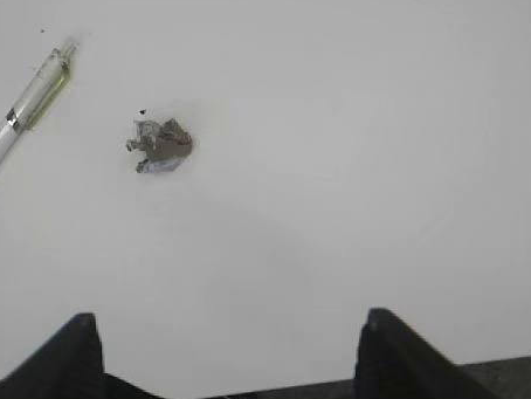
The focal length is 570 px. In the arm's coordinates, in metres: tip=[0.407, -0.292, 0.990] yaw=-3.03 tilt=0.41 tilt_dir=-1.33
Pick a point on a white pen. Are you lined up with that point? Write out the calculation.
White pen: pixel (50, 77)
Going straight down, the gripper lands at: (240, 240)
Gap right in the picture ≈ -0.113 m
Gap up in the picture ≈ 0.098 m
Picture right, in the arm's axes = (cos(yaw), sin(yaw)) = (cos(-3.03), sin(-3.03)) = (-0.994, -0.111)
Picture up, in the arm's axes = (-sin(yaw), cos(yaw)) = (0.111, -0.994)
Move = gap right × picture right + gap up × picture up = -0.113 × (-0.994, -0.111) + 0.098 × (0.111, -0.994) = (0.123, -0.085) m
New position = tip + move = (0.407, -0.292) + (0.123, -0.085) = (0.530, -0.377) m
Distance to move = √(0.123² + (-0.085)²) = 0.150 m
Lined up (within 0.02 m)? 0.150 ≥ 0.02, so no
